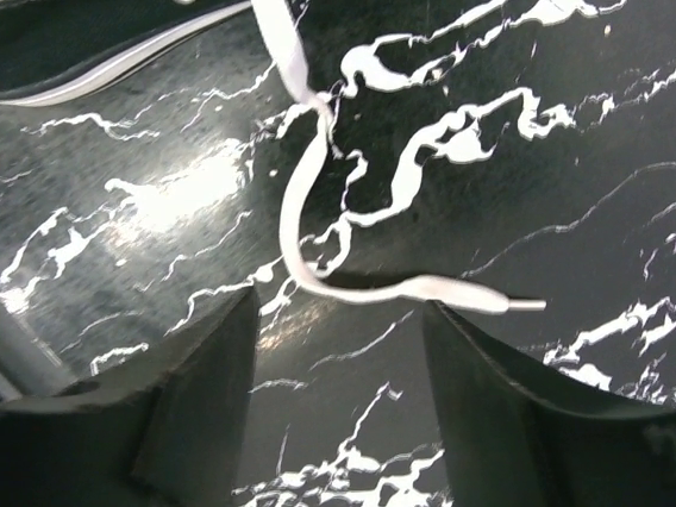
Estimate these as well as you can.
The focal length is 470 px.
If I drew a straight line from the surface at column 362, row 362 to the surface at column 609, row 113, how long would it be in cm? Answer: 14.9 centimetres.
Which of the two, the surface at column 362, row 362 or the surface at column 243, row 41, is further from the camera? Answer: The surface at column 362, row 362.
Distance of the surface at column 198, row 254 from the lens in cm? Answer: 19.5 centimetres.
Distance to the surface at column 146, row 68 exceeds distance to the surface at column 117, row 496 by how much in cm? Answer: 10.7 centimetres.
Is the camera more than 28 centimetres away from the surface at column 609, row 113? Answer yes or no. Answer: No.
